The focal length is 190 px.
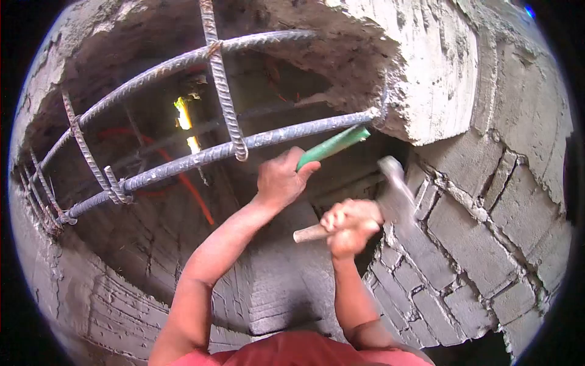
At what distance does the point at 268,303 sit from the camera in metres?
1.796

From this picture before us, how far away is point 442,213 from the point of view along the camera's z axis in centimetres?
44.9

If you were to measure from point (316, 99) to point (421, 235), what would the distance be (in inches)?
24.97

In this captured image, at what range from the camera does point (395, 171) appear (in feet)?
0.762

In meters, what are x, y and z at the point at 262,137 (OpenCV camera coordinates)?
(-0.036, -0.048, 0.207)

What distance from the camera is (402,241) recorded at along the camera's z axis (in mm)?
701

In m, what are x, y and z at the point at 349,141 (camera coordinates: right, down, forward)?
(0.087, -0.060, 0.281)

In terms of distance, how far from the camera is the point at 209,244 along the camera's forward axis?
1.064ft

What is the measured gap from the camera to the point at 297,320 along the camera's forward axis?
56.49 inches

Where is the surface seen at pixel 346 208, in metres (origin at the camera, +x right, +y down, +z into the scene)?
(0.091, 0.051, 0.315)

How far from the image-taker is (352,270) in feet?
1.062

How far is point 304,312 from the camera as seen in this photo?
152.0 centimetres

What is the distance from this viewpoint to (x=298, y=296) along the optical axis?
183.7cm

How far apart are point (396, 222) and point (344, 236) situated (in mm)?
560

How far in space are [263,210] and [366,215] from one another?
0.188m
